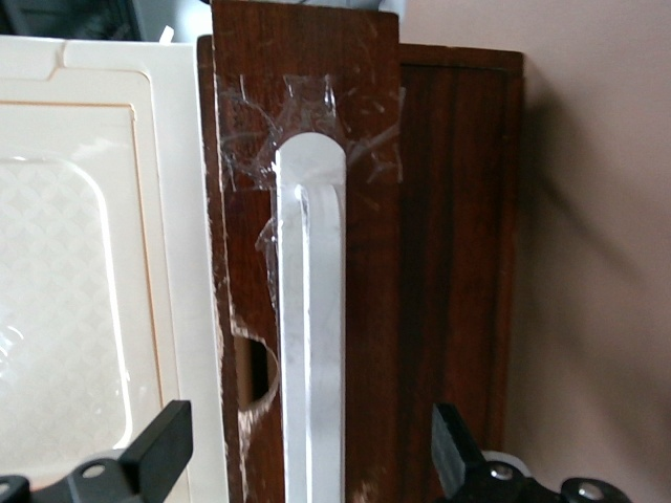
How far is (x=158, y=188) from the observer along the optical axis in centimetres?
25.2

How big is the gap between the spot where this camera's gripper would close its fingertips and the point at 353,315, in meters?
0.04

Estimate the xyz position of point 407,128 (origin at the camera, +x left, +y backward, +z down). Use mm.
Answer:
(-43, -252, -80)

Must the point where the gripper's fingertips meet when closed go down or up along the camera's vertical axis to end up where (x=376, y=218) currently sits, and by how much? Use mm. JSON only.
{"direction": "up", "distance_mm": 69}

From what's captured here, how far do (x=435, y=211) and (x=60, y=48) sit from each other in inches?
9.56

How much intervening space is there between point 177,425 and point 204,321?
5.68 inches

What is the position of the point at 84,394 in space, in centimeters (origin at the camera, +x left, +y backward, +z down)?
(16.9, -26.9, 9.1)

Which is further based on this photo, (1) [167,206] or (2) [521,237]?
(2) [521,237]

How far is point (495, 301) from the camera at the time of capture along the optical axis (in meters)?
0.29

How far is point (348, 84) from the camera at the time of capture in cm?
16.3

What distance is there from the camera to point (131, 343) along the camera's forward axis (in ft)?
0.88

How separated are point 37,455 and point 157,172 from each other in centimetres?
20.7

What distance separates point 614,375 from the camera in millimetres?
213

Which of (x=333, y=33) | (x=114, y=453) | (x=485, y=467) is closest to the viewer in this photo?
(x=485, y=467)

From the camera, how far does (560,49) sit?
0.24 metres

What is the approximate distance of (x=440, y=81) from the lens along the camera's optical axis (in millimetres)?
250

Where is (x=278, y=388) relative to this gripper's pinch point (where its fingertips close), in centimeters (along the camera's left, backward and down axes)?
(1.7, -3.5, 1.2)

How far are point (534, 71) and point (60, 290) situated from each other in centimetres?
33.4

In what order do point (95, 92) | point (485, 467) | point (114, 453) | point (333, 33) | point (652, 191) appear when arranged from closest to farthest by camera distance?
1. point (485, 467)
2. point (333, 33)
3. point (652, 191)
4. point (95, 92)
5. point (114, 453)

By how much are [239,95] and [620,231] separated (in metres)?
0.19

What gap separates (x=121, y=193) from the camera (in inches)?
9.82

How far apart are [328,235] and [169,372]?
0.19m

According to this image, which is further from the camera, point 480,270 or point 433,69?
point 480,270

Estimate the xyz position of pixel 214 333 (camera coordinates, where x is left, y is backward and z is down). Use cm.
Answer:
(8.4, -27.3, 5.2)

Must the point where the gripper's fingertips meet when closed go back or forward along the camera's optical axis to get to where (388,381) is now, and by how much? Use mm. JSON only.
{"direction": "forward", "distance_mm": 38}

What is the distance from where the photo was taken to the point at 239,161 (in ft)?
0.54
